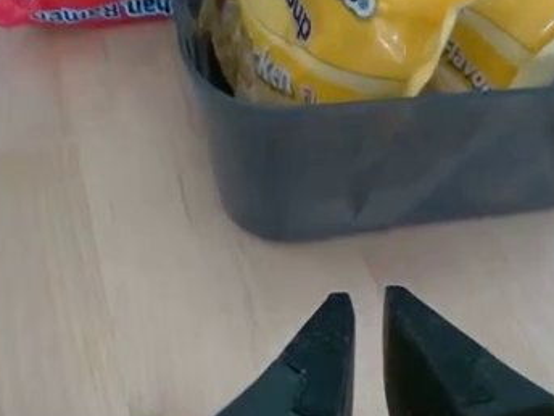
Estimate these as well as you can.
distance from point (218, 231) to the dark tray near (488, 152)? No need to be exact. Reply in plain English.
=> Point (218, 231) and the dark tray near (488, 152) sit about 10 cm from each other.
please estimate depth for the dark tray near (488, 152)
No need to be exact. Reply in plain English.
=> The dark tray near (488, 152) is at a depth of 16 cm.
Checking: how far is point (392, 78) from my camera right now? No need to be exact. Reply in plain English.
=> Point (392, 78) lies at roughly 13 cm from the camera.
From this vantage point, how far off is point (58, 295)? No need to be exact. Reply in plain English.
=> The distance between the lens and point (58, 295) is 18 cm.
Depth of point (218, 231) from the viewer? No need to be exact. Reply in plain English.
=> The range from the camera to point (218, 231) is 20 cm.
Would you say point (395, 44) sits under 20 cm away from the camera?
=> Yes
